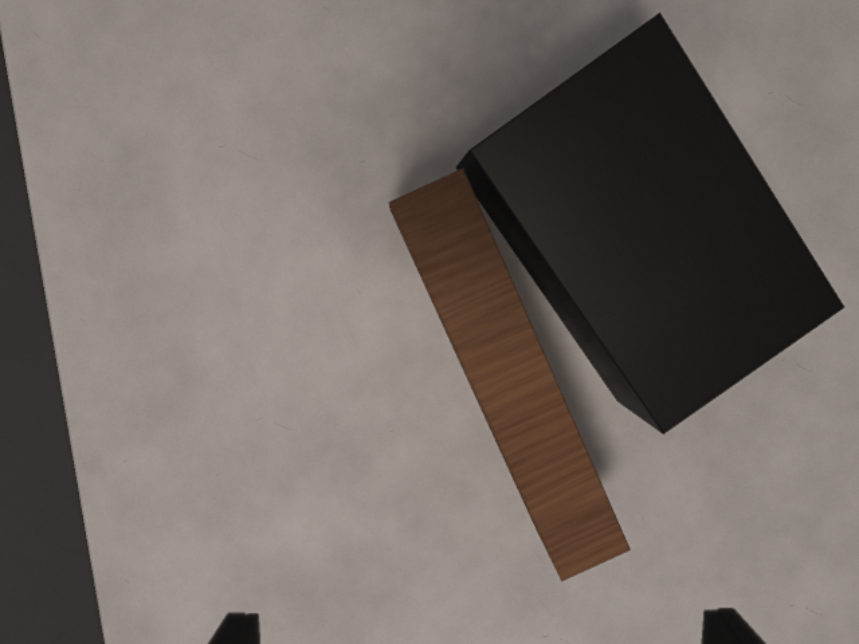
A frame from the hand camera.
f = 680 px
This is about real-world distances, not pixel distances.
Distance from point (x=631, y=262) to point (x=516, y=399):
0.087 m
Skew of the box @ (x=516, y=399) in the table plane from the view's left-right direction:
66°
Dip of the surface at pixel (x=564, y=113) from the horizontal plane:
0°
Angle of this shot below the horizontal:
83°
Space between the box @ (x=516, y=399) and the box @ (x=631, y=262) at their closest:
0.007 m
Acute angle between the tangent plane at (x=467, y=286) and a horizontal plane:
0°
